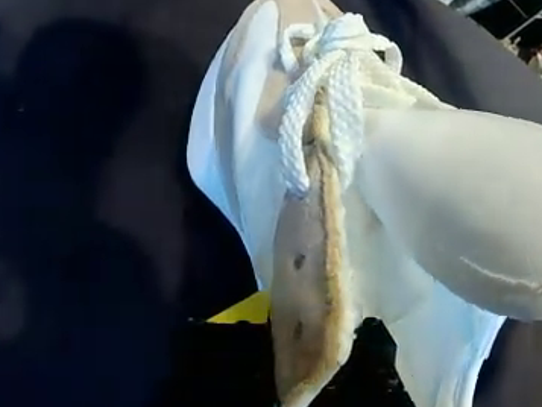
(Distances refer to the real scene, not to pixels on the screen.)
Between point (x=185, y=298) and point (x=207, y=69), the distance is 13.8 centimetres.
Relative to the camera, point (x=134, y=178) sits at a depth of 15.6 centimetres.
Checking point (x=494, y=79) against point (x=117, y=161), the farther from the camera turns out to be point (x=494, y=79).
Between point (x=185, y=298) and point (x=207, y=69), the one more in the foreground is point (x=185, y=298).
